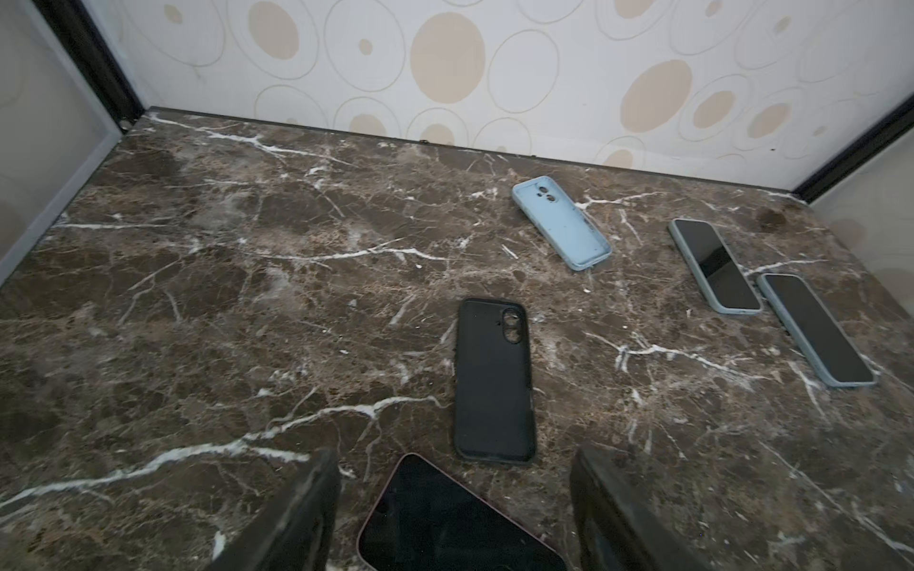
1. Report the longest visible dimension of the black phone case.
Probably 14.9 cm.
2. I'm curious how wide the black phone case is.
I'd estimate 7.6 cm.
